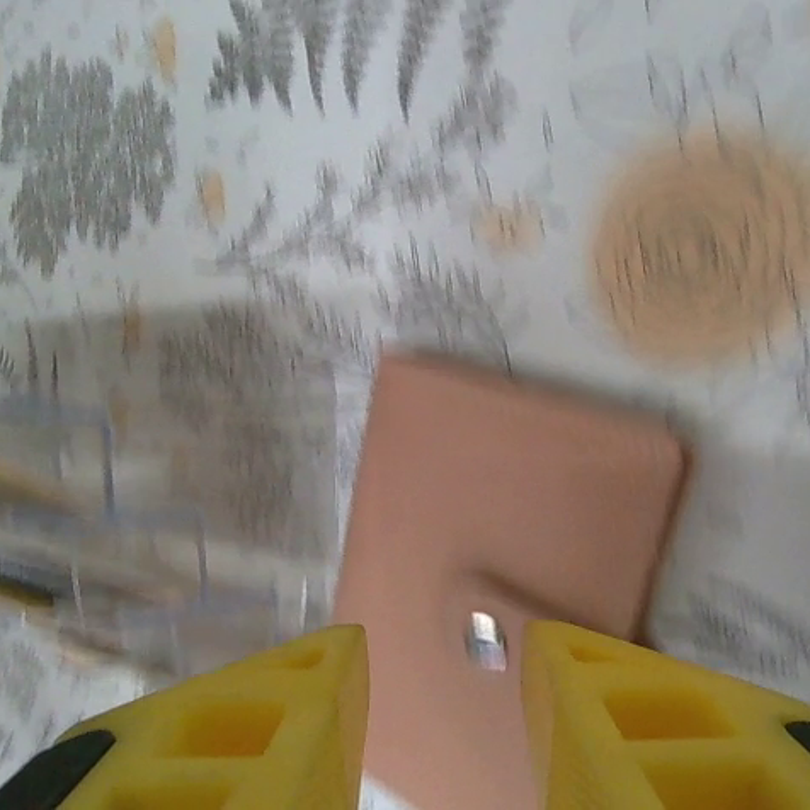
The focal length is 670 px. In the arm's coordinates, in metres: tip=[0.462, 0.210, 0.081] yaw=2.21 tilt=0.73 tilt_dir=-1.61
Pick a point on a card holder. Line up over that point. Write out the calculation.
Card holder: pixel (518, 504)
Spot straight below the gripper: (583, 574)
Gap right in the picture ≈ -0.014 m
Gap up in the picture ≈ 0.013 m
Picture right, in the arm's axes = (cos(yaw), sin(yaw)) = (cos(2.21), sin(2.21)) = (-0.597, 0.803)
Picture up, in the arm's axes = (-sin(yaw), cos(yaw)) = (-0.803, -0.597)
Move = gap right × picture right + gap up × picture up = -0.014 × (-0.597, 0.803) + 0.013 × (-0.803, -0.597) = (-0.002, -0.019) m
Goal = tip + move = (0.462, 0.210) + (-0.002, -0.019) = (0.460, 0.191) m
Distance to move = √((-0.002)² + (-0.019)²) = 0.019 m
Lined up before the move (within 0.02 m)? 0.019 < 0.02, so yes
